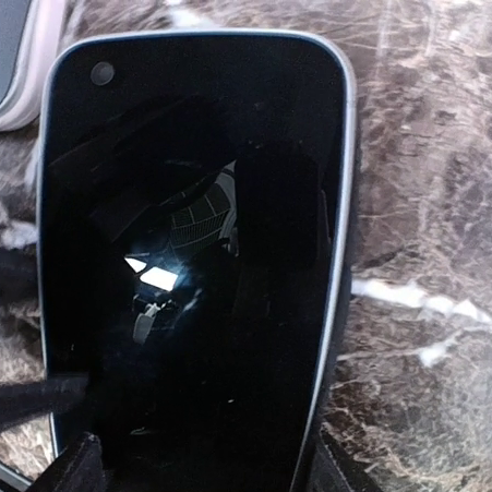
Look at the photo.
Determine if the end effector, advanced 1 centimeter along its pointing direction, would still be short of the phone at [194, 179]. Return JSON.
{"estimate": true}
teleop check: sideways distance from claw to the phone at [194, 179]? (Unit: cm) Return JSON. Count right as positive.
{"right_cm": -0.2}
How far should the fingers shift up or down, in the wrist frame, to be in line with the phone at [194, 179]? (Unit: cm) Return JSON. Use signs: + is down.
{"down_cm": -6.8}
